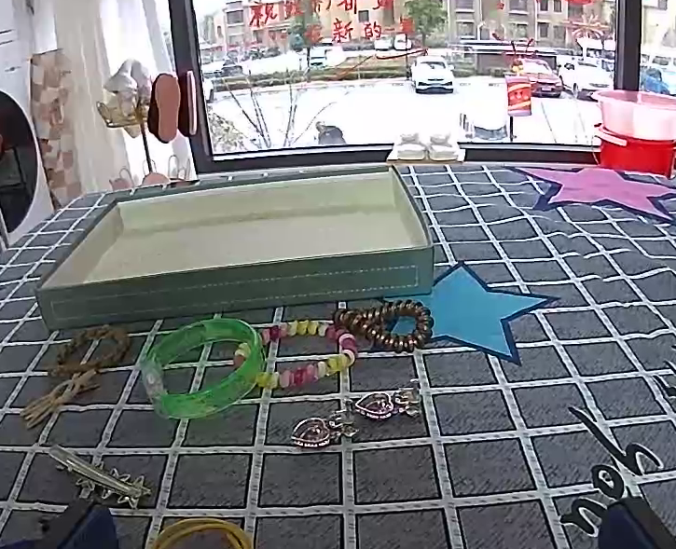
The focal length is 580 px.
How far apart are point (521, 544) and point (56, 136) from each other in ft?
6.961

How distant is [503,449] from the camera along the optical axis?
25.3cm

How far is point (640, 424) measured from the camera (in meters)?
0.257

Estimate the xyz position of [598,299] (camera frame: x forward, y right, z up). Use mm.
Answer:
(371, 181, -14)

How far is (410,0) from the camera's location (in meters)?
2.026

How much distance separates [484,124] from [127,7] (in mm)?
1478

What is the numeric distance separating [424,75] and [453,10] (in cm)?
29.2

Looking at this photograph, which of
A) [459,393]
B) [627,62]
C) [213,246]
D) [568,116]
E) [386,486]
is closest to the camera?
[386,486]

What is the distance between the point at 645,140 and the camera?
178.4 cm

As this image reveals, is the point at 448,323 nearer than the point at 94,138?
Yes

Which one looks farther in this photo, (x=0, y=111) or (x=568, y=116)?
(x=568, y=116)

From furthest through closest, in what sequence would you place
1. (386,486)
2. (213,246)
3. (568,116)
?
(568,116) > (213,246) > (386,486)

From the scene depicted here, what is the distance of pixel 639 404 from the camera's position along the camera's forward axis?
270 millimetres

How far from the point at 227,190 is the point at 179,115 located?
151.4cm

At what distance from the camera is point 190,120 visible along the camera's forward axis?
2.000 m

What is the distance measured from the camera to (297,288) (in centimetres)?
38.7

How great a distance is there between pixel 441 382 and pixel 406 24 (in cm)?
206.0

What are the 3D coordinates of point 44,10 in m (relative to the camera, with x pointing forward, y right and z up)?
(1.897, -1.159, 1.080)

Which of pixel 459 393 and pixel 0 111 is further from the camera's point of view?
pixel 0 111

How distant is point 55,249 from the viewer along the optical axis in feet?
1.795

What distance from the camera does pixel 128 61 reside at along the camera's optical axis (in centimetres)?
189.3

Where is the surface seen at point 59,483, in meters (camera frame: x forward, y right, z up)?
(0.251, -0.142, -0.101)

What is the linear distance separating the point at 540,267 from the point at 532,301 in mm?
56
